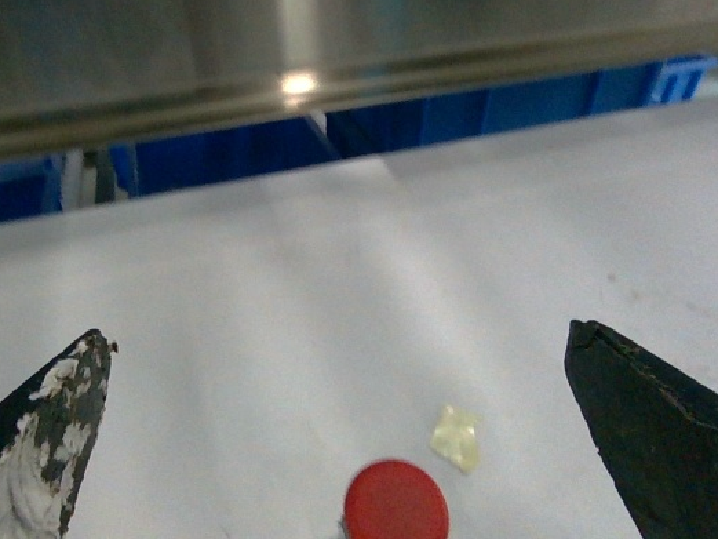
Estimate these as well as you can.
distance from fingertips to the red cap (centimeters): 13.3
